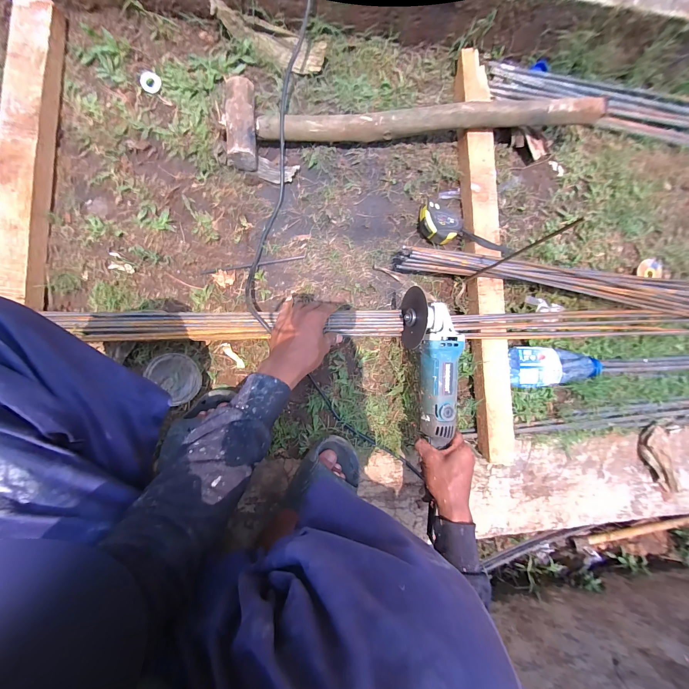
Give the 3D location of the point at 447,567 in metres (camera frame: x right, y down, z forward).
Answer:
(0.068, 0.146, 0.190)

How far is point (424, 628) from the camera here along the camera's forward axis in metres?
0.14

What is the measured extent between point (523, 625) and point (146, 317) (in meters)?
1.44

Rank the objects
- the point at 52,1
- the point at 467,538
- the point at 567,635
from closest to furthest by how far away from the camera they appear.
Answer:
the point at 467,538
the point at 52,1
the point at 567,635

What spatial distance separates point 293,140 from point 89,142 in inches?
13.76

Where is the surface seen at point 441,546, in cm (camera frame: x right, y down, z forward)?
(13.0, 27.0, 38.6)

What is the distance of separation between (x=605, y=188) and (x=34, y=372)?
3.114 ft

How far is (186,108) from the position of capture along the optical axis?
51.8 cm

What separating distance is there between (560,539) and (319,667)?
61.23 inches

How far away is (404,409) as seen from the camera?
0.55 metres

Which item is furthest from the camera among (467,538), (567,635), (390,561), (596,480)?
(567,635)

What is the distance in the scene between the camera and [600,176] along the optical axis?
62.1 cm

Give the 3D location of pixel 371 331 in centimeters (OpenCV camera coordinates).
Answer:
(4.5, -2.2, 48.9)

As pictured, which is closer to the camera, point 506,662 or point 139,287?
point 506,662

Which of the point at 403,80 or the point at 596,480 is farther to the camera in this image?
the point at 596,480

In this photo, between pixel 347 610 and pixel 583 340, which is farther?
pixel 583 340

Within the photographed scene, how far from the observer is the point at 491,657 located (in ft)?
0.47

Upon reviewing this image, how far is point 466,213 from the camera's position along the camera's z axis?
56.0 cm

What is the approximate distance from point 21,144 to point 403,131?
24.38 inches

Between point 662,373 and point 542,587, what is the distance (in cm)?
100.2

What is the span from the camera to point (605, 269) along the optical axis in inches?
24.33

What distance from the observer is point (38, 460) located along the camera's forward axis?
199 millimetres

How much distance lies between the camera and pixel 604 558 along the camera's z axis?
1202 millimetres
